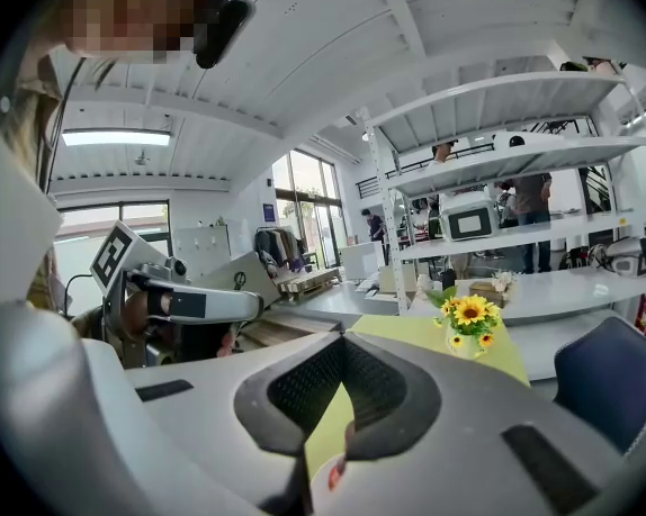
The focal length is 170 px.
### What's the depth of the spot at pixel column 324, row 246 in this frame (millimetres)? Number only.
6030

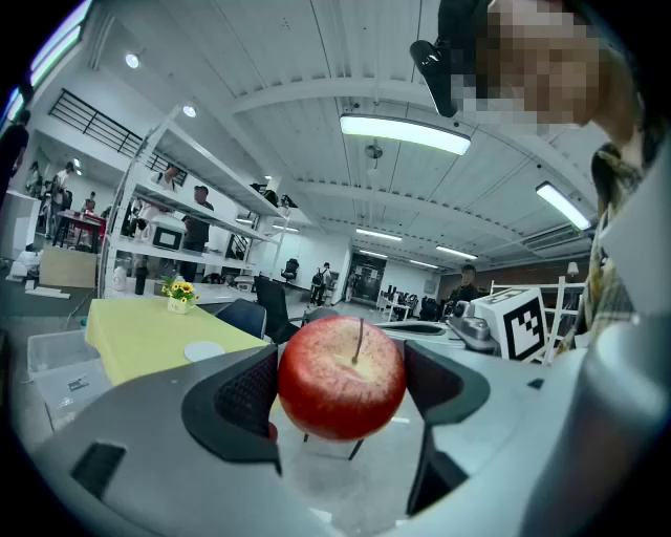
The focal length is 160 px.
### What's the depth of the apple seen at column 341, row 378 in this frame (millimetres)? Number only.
77

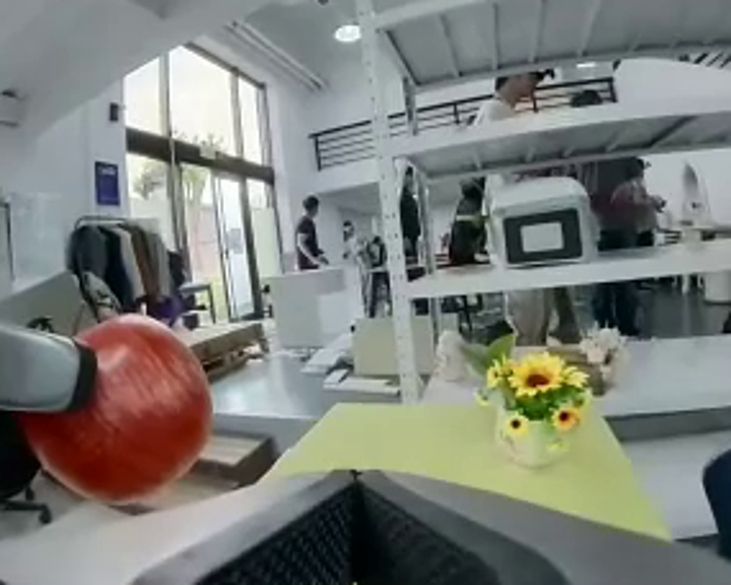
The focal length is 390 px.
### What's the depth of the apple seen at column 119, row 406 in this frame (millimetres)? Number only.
123

